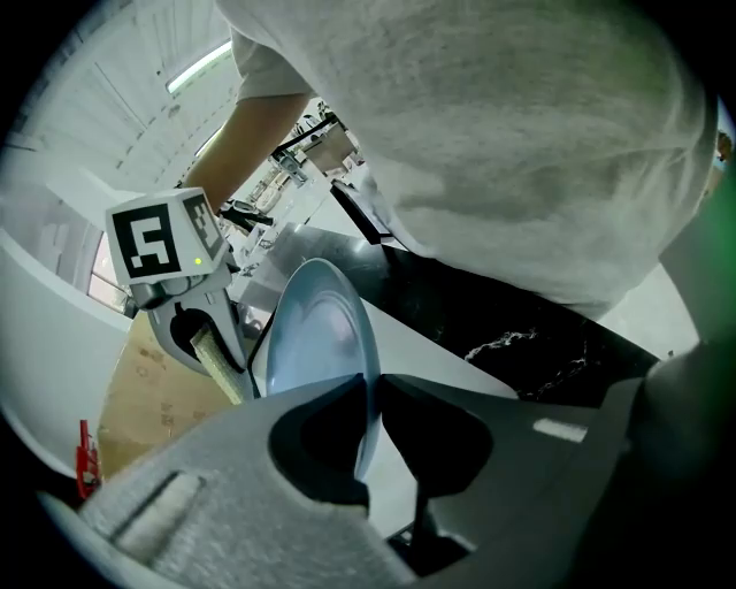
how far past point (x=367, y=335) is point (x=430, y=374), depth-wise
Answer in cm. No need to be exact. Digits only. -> 6
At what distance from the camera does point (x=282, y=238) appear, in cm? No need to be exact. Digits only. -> 53
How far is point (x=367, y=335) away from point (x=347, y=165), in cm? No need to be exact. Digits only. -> 314
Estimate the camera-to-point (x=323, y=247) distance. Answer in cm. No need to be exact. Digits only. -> 36
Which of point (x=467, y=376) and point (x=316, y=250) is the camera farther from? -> point (x=316, y=250)
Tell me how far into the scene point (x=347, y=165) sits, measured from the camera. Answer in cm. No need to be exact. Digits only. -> 245
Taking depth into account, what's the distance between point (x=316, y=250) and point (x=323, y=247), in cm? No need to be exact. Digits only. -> 2
